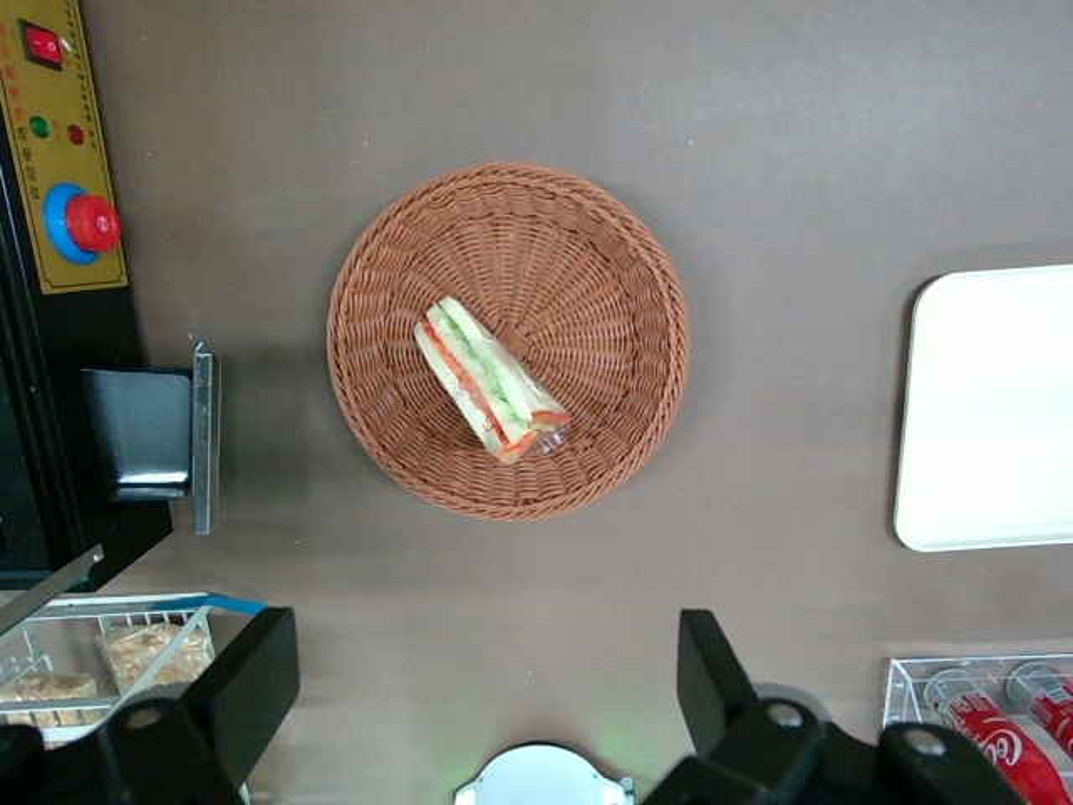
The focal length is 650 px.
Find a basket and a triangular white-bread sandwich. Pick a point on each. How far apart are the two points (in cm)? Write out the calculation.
Basket: at (533, 247), depth ~ 54.2 cm
Triangular white-bread sandwich: at (500, 401), depth ~ 48.9 cm
Difference in the image plane ~ 13.2 cm
Depth difference = 54.2 - 48.9 = 5.3 cm
Distance = sqrt(difference in the image plane**2 + depth difference**2) = sqrt(13.2**2 + 5.3**2) = 14.2 cm
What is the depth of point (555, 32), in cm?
51.1
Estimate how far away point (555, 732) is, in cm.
70.5
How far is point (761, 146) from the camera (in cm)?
53.3
